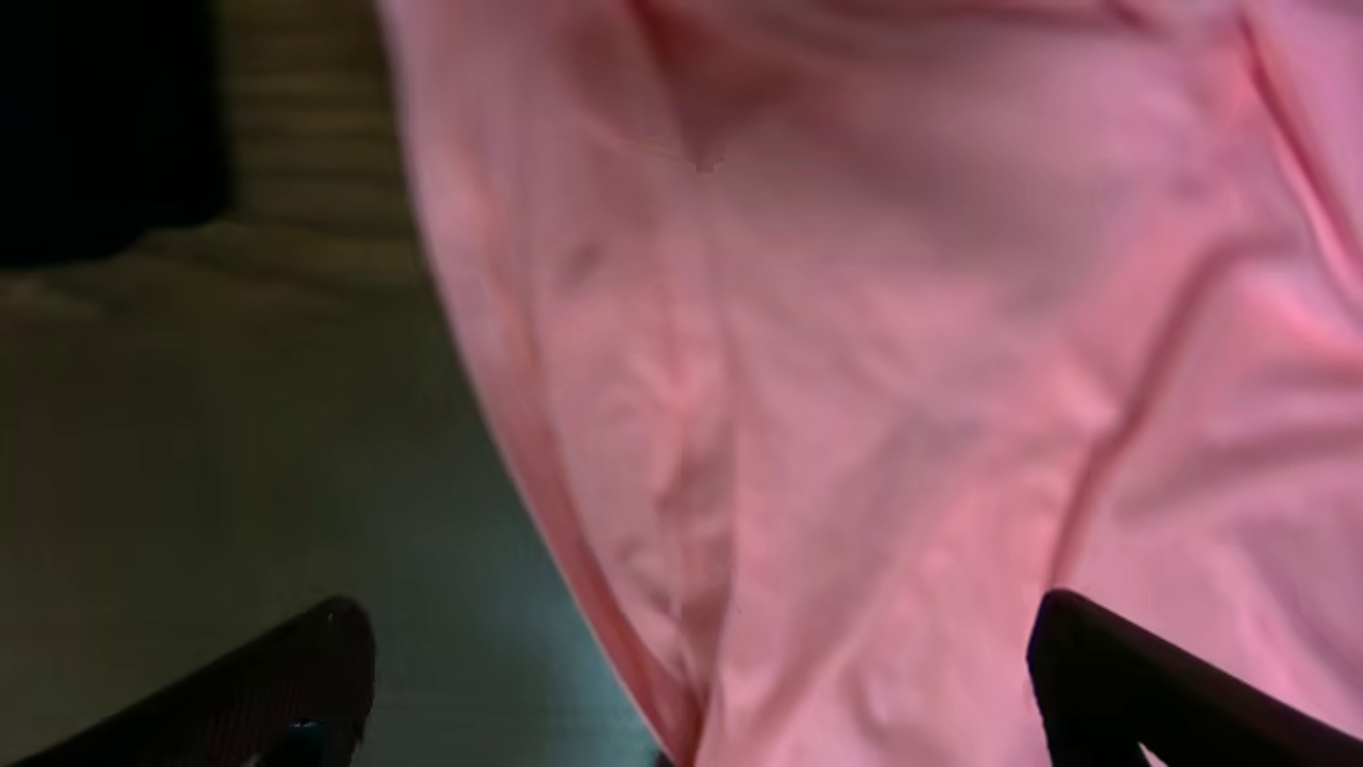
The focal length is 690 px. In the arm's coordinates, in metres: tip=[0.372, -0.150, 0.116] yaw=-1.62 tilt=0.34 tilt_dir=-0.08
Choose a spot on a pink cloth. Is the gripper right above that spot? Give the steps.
Pink cloth: pixel (897, 263)
Going straight down, the gripper lands at: (680, 446)
Error right in the picture ≈ 0.065 m
Error up in the picture ≈ 0.057 m
Picture right, in the arm's axes = (cos(yaw), sin(yaw)) = (cos(-1.62), sin(-1.62)) = (-0.049, -0.999)
Picture up, in the arm's axes = (-sin(yaw), cos(yaw)) = (0.999, -0.049)
Move = error right × picture right + error up × picture up = 0.065 × (-0.049, -0.999) + 0.057 × (0.999, -0.049) = (0.054, -0.068) m
Target = tip + move = (0.372, -0.150) + (0.054, -0.068) = (0.426, -0.218) m
Length of the move = √(0.054² + (-0.068)²) = 0.087 m
Lined up (within 0.02 m)? 0.087 ≥ 0.02, so no
